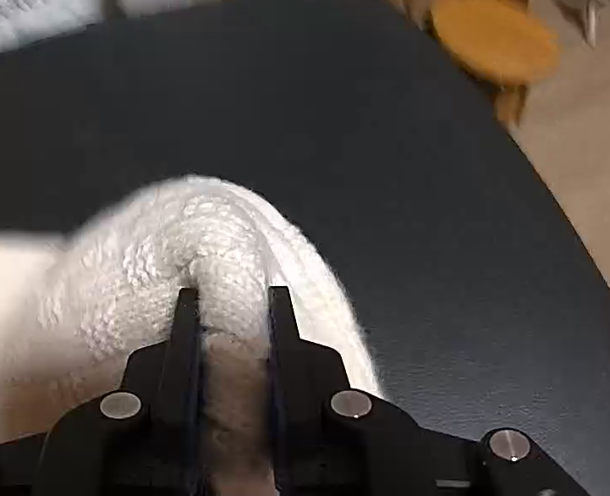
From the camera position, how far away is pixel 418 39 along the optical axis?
343 mm

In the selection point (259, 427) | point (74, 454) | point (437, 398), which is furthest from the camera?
point (437, 398)

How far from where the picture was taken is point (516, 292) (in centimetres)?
24.9

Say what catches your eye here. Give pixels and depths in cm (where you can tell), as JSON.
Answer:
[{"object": "table", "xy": [321, 113], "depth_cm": 30.2}, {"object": "small round stool", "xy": [494, 41], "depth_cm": 82.4}, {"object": "sleeve cuff", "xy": [211, 249]}]

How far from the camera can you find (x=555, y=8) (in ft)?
4.089

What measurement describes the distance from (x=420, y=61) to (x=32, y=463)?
1.083 feet

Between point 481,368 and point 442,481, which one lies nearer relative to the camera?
point 442,481

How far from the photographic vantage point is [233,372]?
10.4 cm

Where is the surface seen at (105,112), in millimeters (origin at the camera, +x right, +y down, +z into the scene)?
(-123, -82, 296)

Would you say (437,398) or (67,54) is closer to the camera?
(437,398)

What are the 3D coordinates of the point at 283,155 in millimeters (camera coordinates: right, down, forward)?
(-12, -51, 285)

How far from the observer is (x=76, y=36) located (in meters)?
0.334

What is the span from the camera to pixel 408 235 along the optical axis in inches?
10.35

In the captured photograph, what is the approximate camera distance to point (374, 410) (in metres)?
0.081

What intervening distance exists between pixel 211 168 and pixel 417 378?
153 mm

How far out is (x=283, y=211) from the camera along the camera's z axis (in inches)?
10.50

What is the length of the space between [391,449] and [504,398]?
0.575ft
